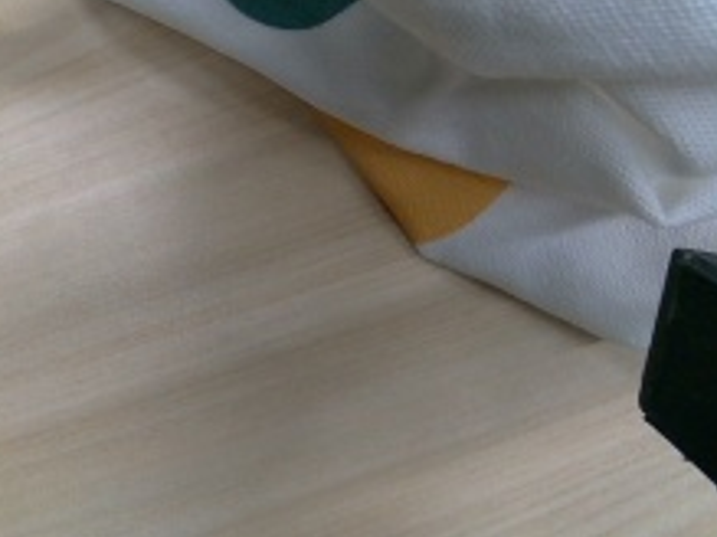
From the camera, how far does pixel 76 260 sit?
15.9 cm

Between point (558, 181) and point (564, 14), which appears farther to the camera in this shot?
point (558, 181)

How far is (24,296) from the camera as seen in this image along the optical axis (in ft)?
0.51

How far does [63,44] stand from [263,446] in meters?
0.11

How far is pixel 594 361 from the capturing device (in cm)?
16.6

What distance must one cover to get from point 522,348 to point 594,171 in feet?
0.17

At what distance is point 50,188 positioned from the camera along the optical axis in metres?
0.16

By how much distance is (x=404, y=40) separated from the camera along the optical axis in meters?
0.13

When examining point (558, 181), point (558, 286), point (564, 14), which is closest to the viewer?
point (564, 14)

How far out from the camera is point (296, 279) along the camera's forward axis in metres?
0.16

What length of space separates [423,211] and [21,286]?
0.09 meters

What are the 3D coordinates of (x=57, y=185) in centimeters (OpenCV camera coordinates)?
(-7.2, -2.0, 16.2)

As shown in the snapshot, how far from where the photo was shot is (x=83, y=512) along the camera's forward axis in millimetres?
149

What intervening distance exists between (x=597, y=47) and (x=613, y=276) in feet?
0.23

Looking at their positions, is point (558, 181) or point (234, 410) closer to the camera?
point (558, 181)

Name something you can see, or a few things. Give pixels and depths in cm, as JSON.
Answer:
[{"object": "tote bag", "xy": [607, 76], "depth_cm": 9.7}]

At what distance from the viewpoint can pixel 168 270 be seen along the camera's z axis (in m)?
0.16

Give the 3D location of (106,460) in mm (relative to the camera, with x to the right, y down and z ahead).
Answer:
(-56, 43, 151)
